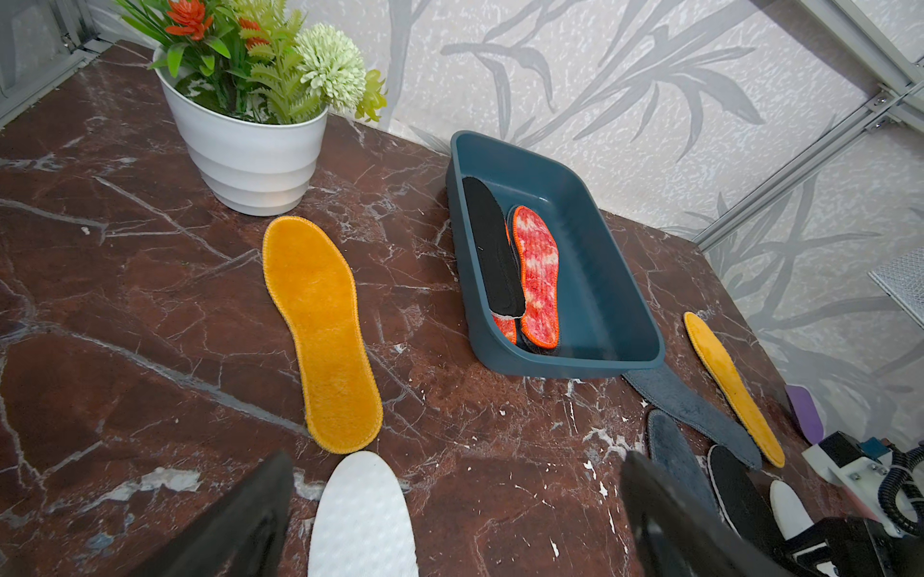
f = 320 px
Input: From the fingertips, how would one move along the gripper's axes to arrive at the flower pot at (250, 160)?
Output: Left: 18.0 cm / up: 5.3 cm / forward: 23.1 cm.
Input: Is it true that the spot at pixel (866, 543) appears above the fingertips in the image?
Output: No.
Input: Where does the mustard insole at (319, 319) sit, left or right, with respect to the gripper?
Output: Left.
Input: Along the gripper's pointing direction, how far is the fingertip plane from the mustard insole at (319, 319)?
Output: 19.6 cm.
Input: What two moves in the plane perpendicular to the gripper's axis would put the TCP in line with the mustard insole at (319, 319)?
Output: Left: 13.1 cm / down: 7.5 cm.
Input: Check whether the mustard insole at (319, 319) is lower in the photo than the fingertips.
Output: No.
